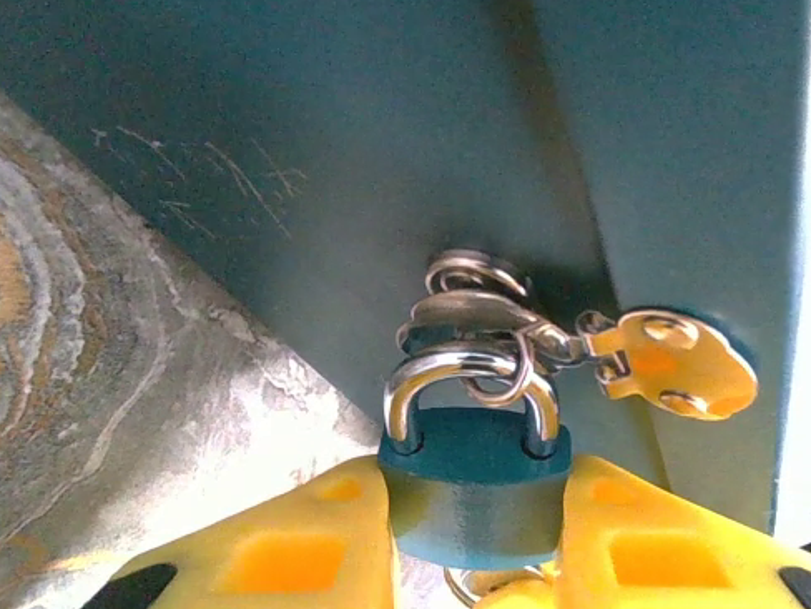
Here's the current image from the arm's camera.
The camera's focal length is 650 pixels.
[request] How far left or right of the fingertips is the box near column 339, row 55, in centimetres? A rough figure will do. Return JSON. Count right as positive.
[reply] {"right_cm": -1}
